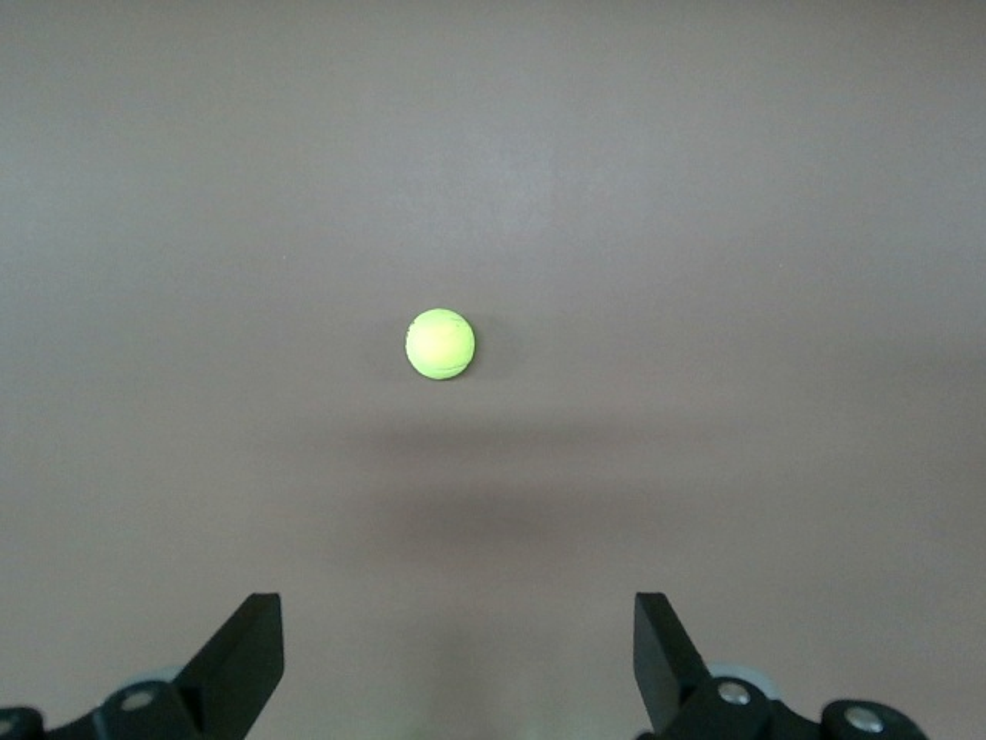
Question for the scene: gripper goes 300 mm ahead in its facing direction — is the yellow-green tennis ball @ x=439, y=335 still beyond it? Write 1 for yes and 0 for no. 1
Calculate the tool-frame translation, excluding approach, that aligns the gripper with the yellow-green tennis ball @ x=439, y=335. It's 44 mm to the left and 66 mm up.
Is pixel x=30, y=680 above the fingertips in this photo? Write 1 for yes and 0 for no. 0.
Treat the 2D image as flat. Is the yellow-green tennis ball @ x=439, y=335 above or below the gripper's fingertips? In the 2D image, the yellow-green tennis ball @ x=439, y=335 is above the gripper's fingertips.
